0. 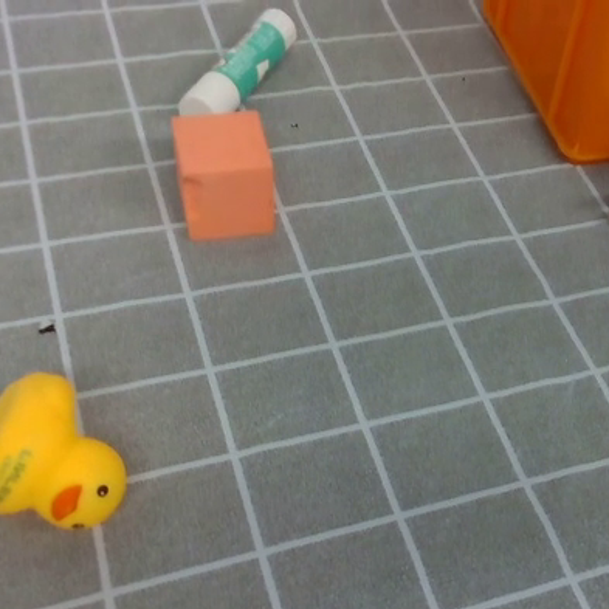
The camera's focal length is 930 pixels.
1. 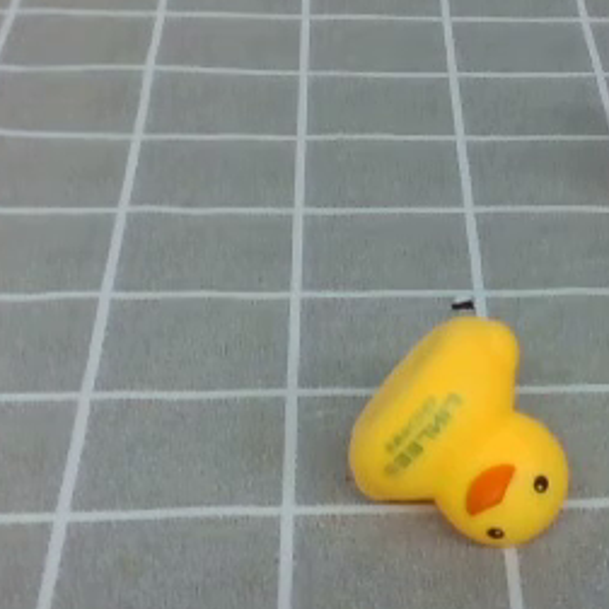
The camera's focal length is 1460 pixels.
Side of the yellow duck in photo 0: left.
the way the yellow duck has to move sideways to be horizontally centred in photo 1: left.
